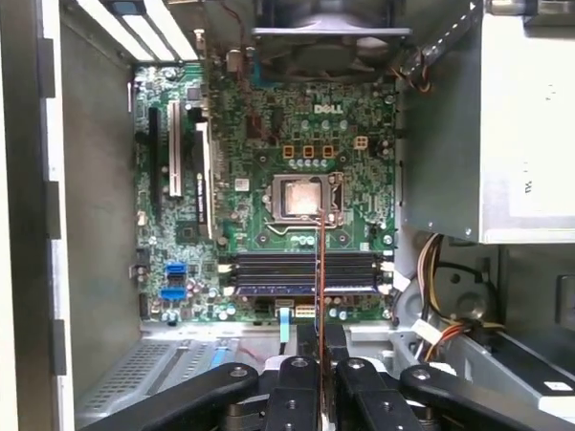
> which one is more distant the point at (312, 53) or the point at (304, 238)
Reply in plain English.
the point at (304, 238)
> camera to the point at (366, 290) longer than camera to the point at (55, 358)?
yes
> Camera-to-point at (35, 191) range? Reply in plain English.
20.4 cm or so.
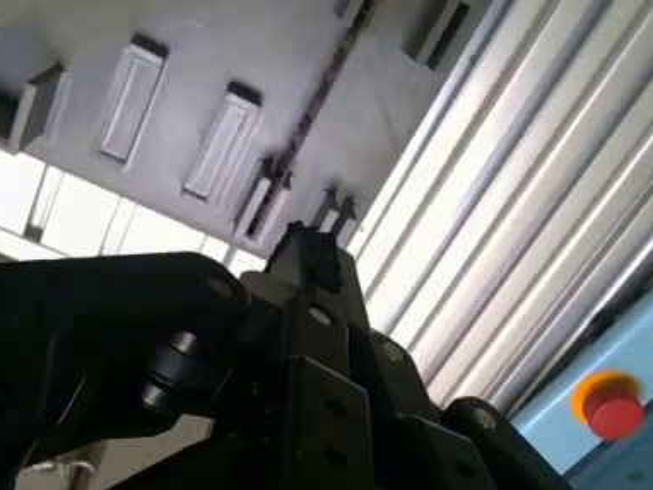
> which one is more distant the point at (358, 325) or the point at (508, 217)
Reply in plain English.
the point at (508, 217)
> camera to the point at (21, 412) longer than camera to the point at (392, 212)?
no
> Camera-to-point at (332, 221) range? Reply in plain English.
32.9 cm or so.
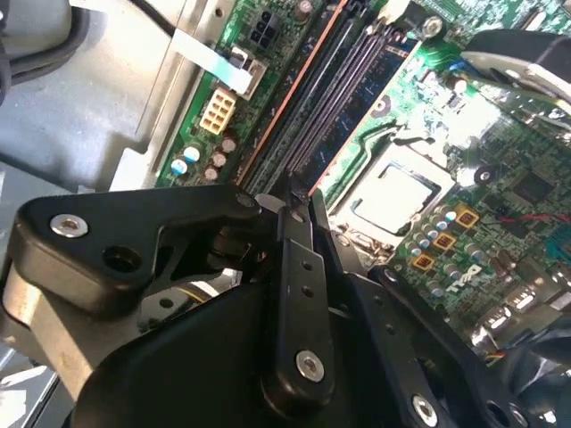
> which one is more distant the point at (377, 224) or the point at (299, 345)
Reply in plain English.
the point at (377, 224)
> camera to the point at (356, 108) longer than camera to the point at (491, 290)?
no
> Camera-to-point at (79, 94) range? Reply in plain English.
18.5 cm or so.
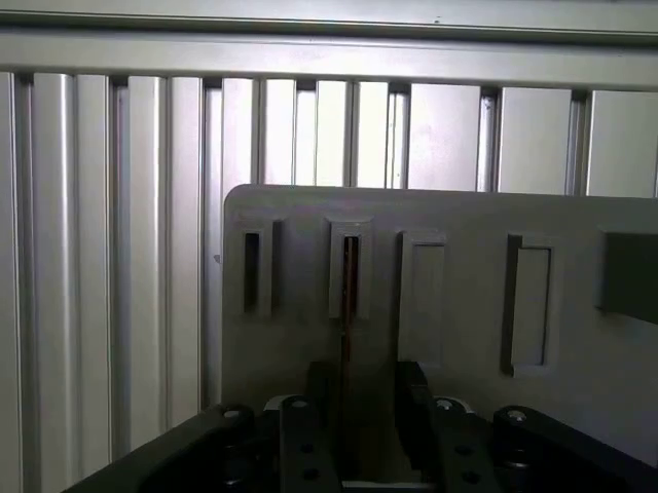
> Camera-to-point at (429, 201) range? Reply in plain English.
16.6 cm or so.
